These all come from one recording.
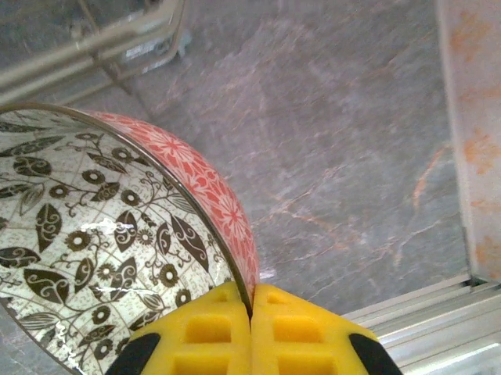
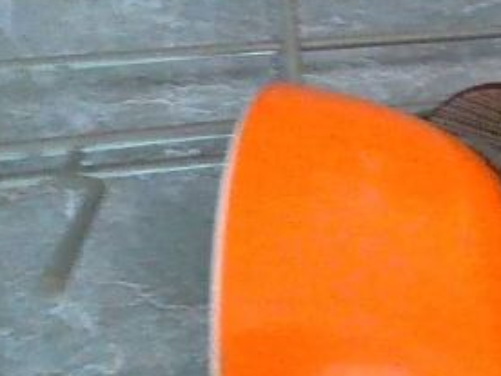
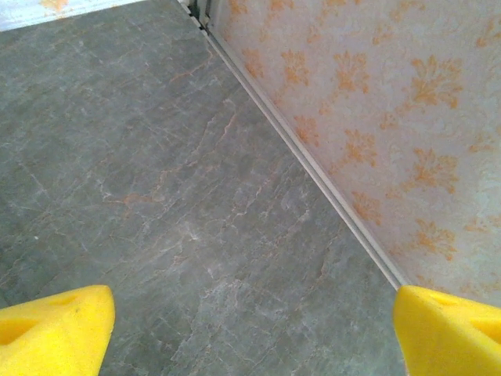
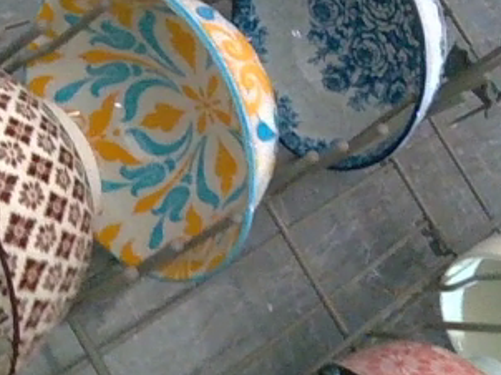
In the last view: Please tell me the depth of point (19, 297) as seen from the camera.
That's 168 mm.
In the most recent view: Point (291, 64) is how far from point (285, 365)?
I'd say 158 mm.
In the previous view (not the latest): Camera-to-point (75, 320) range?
The camera is 75 mm from point (75, 320).
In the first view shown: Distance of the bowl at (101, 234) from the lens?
Close to 139 mm.
